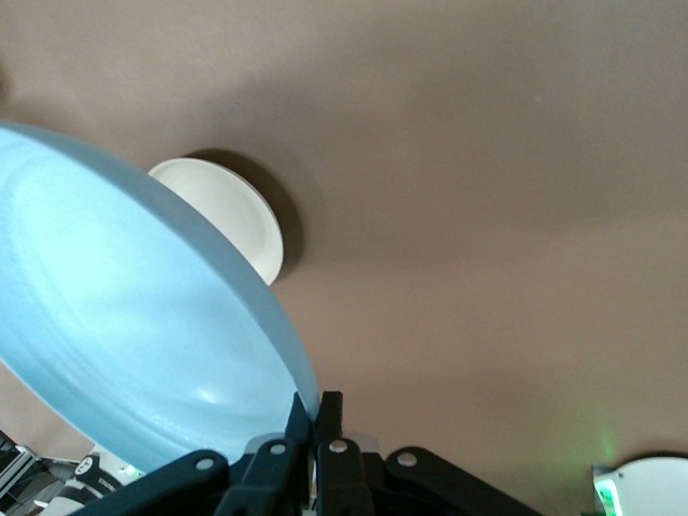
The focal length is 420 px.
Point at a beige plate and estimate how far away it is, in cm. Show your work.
Location: (227, 215)
Edge pixels: (178, 158), (283, 256)
Span in the image = √((283 − 178)² + (256 − 158)²) = 144 px
Actual span ≈ 16.7 cm
Distance = focal length × actual span / span in the image = 420 × 16.7 / 144 = 48.7 cm
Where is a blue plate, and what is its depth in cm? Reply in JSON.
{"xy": [141, 334], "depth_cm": 18.0}
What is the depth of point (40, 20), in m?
0.455
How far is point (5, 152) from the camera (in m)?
0.127
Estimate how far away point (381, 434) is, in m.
0.693
